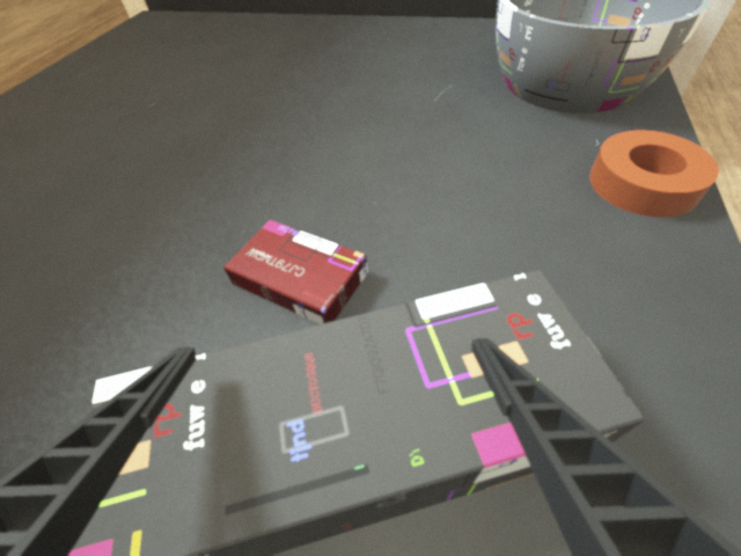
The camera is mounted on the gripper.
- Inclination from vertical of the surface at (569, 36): 2 degrees
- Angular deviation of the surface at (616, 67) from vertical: 10 degrees
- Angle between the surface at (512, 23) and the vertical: 3 degrees
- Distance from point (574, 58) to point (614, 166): 9.1cm
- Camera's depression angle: 51 degrees
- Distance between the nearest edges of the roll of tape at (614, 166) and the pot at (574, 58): 4.6cm
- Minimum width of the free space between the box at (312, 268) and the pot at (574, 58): 20.8cm
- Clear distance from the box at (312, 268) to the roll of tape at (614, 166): 16.1cm
